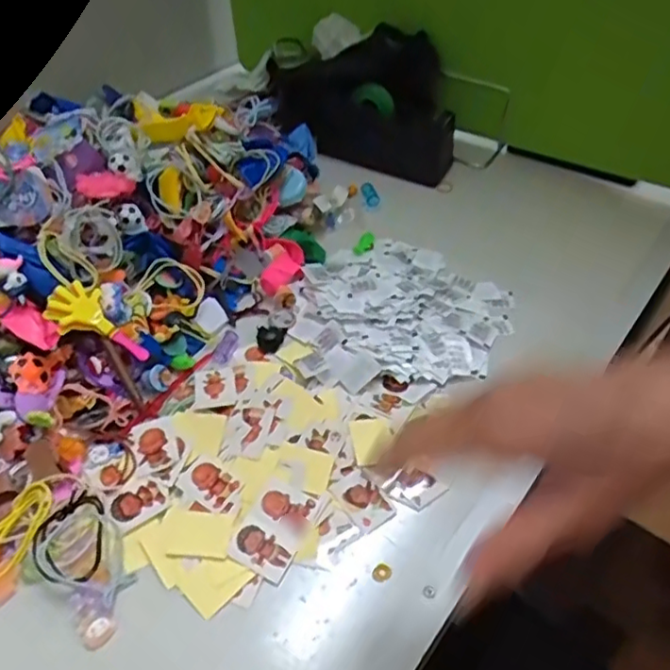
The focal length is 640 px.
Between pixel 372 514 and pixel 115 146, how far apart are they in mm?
368

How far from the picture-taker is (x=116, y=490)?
1.436 ft

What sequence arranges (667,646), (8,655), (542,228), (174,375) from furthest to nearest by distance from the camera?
(542,228) → (667,646) → (174,375) → (8,655)

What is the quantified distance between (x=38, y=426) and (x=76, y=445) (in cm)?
3.2

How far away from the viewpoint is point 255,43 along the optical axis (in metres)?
0.812

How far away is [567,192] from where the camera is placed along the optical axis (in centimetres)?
76.7

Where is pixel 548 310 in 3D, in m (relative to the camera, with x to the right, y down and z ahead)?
(0.351, -0.039, 1.043)

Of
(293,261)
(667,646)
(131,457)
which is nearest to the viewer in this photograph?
(131,457)

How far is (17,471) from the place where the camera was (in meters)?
0.436

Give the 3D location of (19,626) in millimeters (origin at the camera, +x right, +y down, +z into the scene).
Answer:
(-191, 176, 385)

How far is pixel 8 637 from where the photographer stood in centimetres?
38.1

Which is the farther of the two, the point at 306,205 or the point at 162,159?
the point at 306,205

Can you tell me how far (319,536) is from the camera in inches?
16.67

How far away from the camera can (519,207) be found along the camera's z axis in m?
0.829

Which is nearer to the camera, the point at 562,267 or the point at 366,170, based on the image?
the point at 366,170

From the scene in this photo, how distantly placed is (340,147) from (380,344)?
0.324m

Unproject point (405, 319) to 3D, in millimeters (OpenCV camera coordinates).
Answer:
(60, -13, 541)

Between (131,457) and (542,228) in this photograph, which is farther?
(542,228)

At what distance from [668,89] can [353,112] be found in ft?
1.214

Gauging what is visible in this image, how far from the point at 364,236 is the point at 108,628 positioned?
1.302ft

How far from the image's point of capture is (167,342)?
51.9 cm

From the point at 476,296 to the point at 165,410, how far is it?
0.293 metres

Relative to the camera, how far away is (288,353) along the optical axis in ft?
1.766
